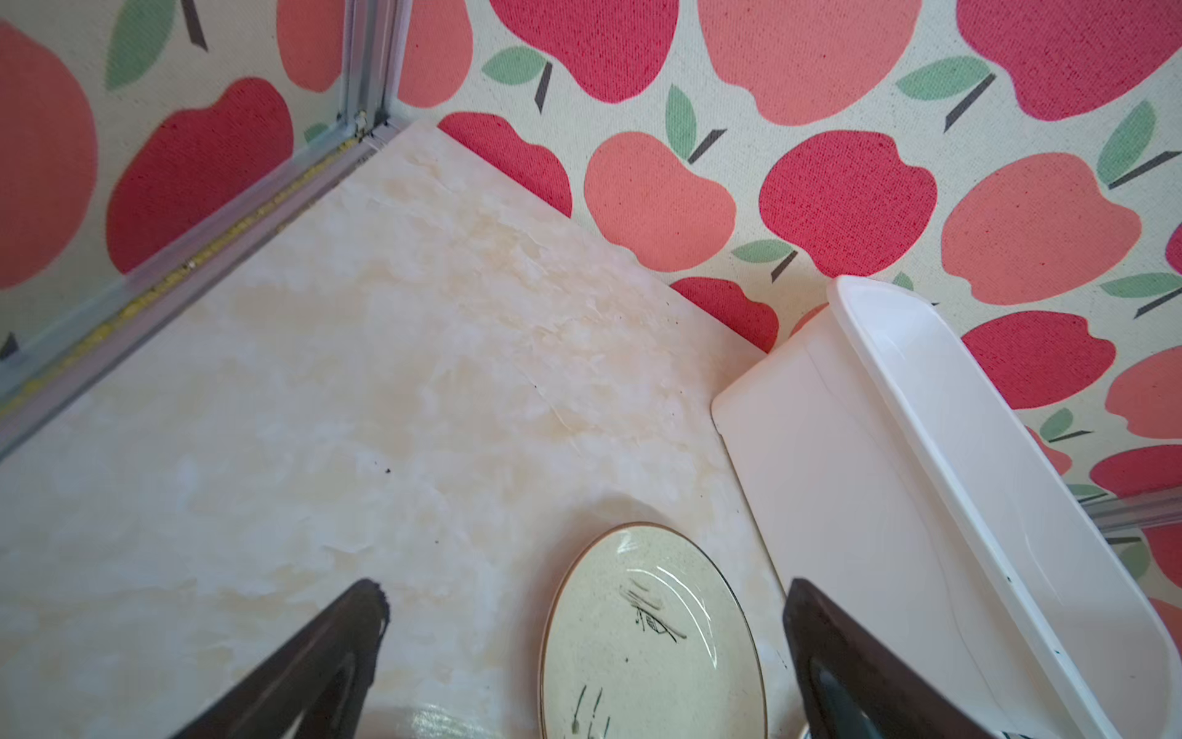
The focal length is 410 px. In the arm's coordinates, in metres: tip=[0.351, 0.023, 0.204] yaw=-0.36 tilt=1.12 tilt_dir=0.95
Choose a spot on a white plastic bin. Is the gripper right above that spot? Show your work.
White plastic bin: pixel (913, 504)
Where the gripper would land: (412, 636)
Error right in the picture ≈ 0.298 m
Error up in the picture ≈ 0.072 m
Picture right, in the arm's axes = (cos(yaw), sin(yaw)) = (cos(-0.36), sin(-0.36)) = (0.936, -0.352)
Picture up, in the arm's axes = (-sin(yaw), cos(yaw)) = (0.352, 0.936)
Move = error right × picture right + error up × picture up = 0.298 × (0.936, -0.352) + 0.072 × (0.352, 0.936) = (0.304, -0.038) m
Target = tip + move = (0.351, 0.023) + (0.304, -0.038) = (0.655, -0.015) m
Length of the move = √(0.304² + (-0.038)²) = 0.306 m
Lined up (within 0.02 m)? 0.306 ≥ 0.02, so no
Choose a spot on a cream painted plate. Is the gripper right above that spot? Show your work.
Cream painted plate: pixel (650, 660)
Where the gripper would land: (412, 636)
Error right in the picture ≈ 0.164 m
Error up in the picture ≈ -0.012 m
Picture right, in the arm's axes = (cos(yaw), sin(yaw)) = (cos(-0.36), sin(-0.36)) = (0.936, -0.352)
Picture up, in the arm's axes = (-sin(yaw), cos(yaw)) = (0.352, 0.936)
Move = error right × picture right + error up × picture up = 0.164 × (0.936, -0.352) + (-0.012) × (0.352, 0.936) = (0.149, -0.069) m
Target = tip + move = (0.351, 0.023) + (0.149, -0.069) = (0.500, -0.046) m
Length of the move = √(0.149² + (-0.069)²) = 0.164 m
Lined up (within 0.02 m)? 0.164 ≥ 0.02, so no
